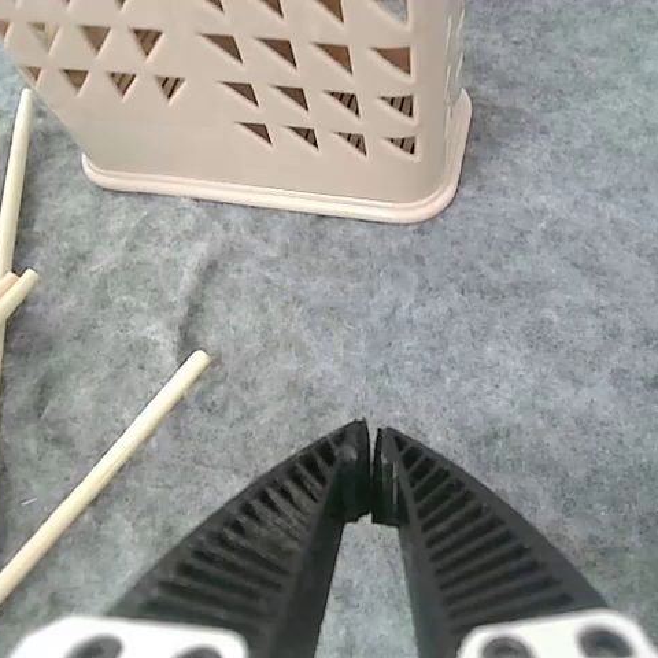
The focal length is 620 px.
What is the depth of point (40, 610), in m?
0.165
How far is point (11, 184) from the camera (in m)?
0.227
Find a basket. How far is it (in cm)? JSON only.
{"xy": [277, 124], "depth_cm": 18.9}
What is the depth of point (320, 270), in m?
0.207
